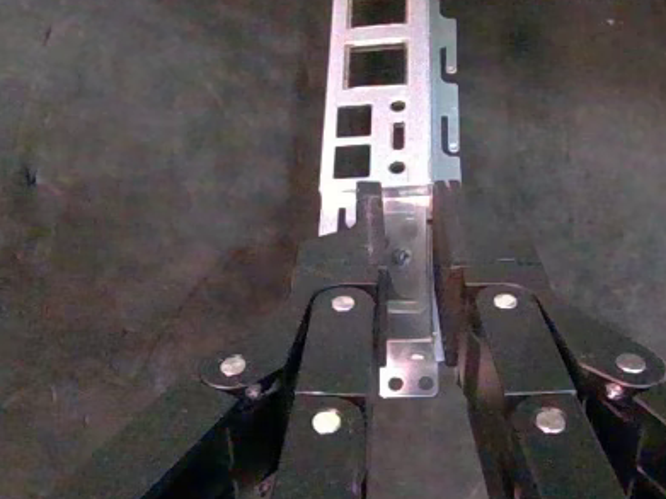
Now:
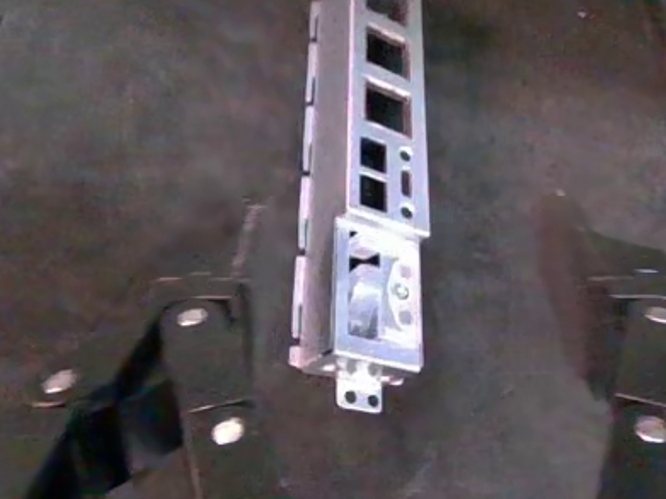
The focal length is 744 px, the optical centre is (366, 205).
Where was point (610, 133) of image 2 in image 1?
[642, 141]
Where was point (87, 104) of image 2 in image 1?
[138, 117]
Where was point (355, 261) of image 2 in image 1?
moved
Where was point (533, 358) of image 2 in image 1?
hidden
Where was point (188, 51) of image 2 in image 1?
[234, 62]
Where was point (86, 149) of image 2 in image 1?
[137, 163]
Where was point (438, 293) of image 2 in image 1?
hidden
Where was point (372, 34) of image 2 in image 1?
moved
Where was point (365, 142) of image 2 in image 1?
moved
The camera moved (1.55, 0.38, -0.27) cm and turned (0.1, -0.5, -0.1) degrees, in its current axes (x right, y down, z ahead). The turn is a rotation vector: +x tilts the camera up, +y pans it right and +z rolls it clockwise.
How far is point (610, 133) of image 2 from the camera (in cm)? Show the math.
Same point in image 1: (642, 141)
Lens distortion: small
Corrected for the turn = (642, 141) rotated by (-0.1, 0.5, 0.1) degrees = (649, 143)
Disparity in x = 649 - 610 = 39 px
Pixels from centre = 649 - 366 = 283 px
Depth = (focal length × move right - pixels from centre × move ahead) / disparity = (744 × 1.55 - 283 × (-0.27)) / 39 = (1153.2 - (-76.41)) / 39 = 1229.61 / 39 = 31.5 cm
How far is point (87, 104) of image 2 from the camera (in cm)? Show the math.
Same point in image 1: (138, 117)
Lens distortion: small
Corrected for the turn = (138, 117) rotated by (-0.1, 0.5, 0.1) degrees = (145, 118)
Disparity in x = 145 - 87 = 58 px
Pixels from centre = 145 - 366 = -221 px
Depth = (focal length × move right - pixels from centre × move ahead) / disparity = (744 × 1.55 - (-221) × (-0.27)) / 58 = (1153.2 - 59.67) / 58 = 1093.53 / 58 = 18.9 cm
